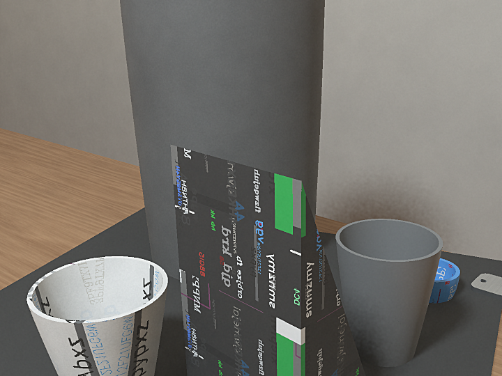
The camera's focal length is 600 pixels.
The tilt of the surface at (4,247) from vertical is 90°.
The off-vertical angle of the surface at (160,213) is 2°.
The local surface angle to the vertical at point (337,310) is 0°.
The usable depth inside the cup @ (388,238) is 5 centimetres.
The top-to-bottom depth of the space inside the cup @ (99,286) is 5 centimetres.
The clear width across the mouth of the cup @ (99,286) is 6 centimetres.
